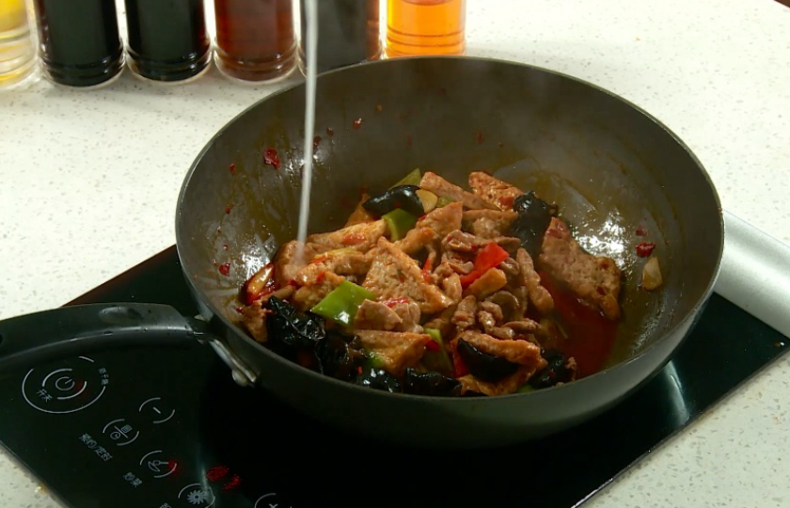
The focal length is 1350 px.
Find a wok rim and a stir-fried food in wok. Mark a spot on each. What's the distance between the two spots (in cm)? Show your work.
Wok rim: pixel (435, 398), depth: about 61.8 cm
Stir-fried food in wok: pixel (439, 294), depth: about 77.5 cm
Difference across the image: about 4.3 cm
Depth difference = 77.5 - 61.8 = 15.7 cm
Straight-line distance = sqrt(difference across the image^2 + depth difference^2) = sqrt(4.3^2 + 15.7^2) = 16.3 cm
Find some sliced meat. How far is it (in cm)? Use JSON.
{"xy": [581, 269], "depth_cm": 80.7}
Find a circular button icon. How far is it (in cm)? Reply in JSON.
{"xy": [65, 386], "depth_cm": 71.5}
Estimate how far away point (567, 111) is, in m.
0.838
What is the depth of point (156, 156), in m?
0.898
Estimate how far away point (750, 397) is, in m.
0.727
